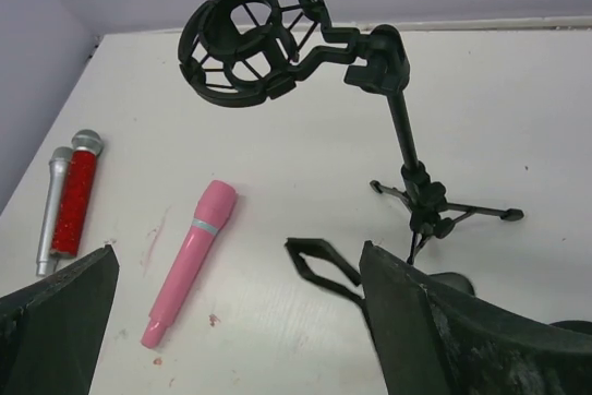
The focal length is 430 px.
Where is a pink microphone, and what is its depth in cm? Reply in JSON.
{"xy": [217, 201], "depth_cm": 57.7}
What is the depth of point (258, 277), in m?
0.544
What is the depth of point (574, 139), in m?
0.458
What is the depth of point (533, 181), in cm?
45.7
